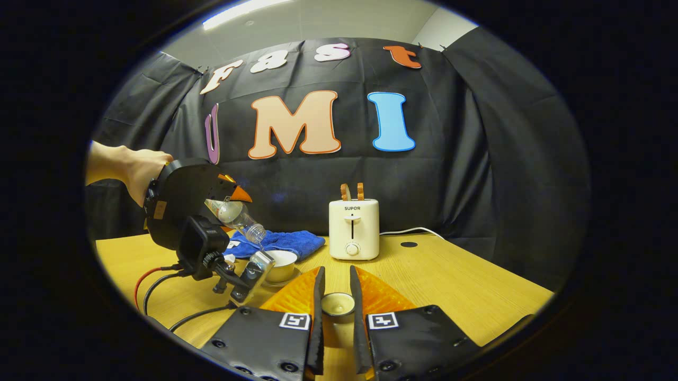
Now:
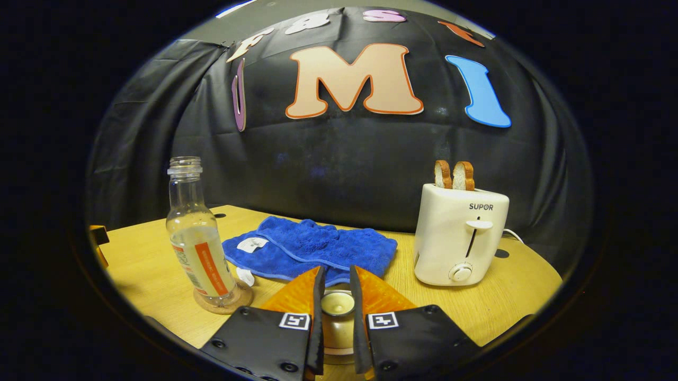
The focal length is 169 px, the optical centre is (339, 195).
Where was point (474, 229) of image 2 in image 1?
[351, 221]
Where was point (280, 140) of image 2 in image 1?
[244, 173]
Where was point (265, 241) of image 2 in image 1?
[238, 242]
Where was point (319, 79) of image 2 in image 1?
[271, 128]
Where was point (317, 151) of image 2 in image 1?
[269, 181]
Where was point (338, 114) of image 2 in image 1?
[283, 155]
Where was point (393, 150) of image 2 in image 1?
[319, 178]
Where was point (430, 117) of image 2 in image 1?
[346, 152]
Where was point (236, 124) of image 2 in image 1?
[209, 157]
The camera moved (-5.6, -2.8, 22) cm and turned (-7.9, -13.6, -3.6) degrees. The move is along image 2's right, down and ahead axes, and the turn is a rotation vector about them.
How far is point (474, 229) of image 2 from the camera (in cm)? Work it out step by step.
In image 1: (351, 221)
Lens distortion: too large to triangulate
Estimated depth ≈ 16.6 cm
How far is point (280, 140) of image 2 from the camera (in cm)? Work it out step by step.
In image 1: (244, 173)
Lens distortion: too large to triangulate
Estimated depth ≈ 48.4 cm
